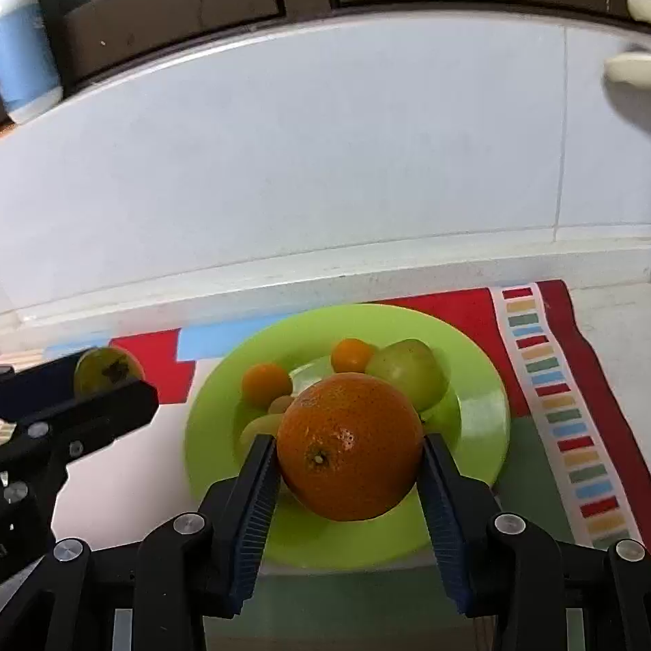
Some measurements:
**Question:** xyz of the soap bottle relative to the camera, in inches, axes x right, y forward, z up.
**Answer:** (-11.1, 9.4, 8.8)

